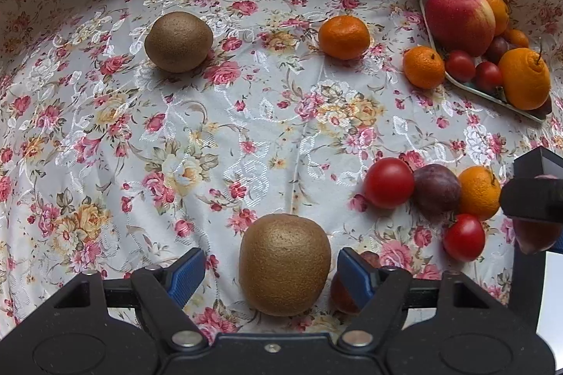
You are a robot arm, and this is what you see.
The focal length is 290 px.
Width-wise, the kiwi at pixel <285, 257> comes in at 0.05 meters.
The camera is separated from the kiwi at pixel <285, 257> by 0.14 meters.
